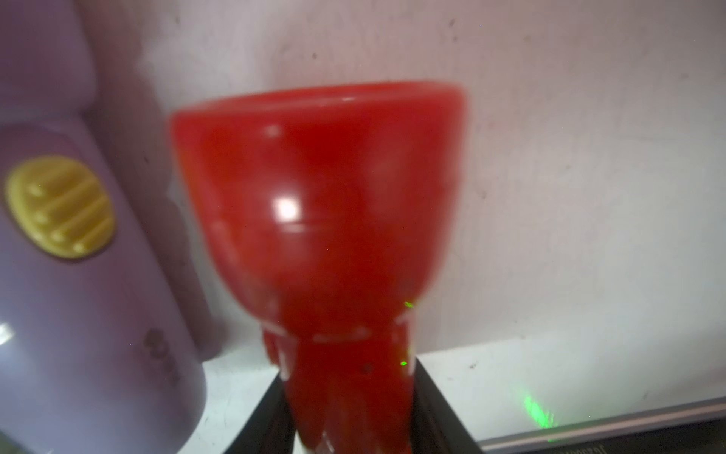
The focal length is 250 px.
Left or right of the gripper: the lilac flashlight at [78, 275]? Return JSON.
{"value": "left"}
How far does the lilac flashlight at [78, 275] lie from the point of view of this shot, in cm? Return JSON.
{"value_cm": 4.7}
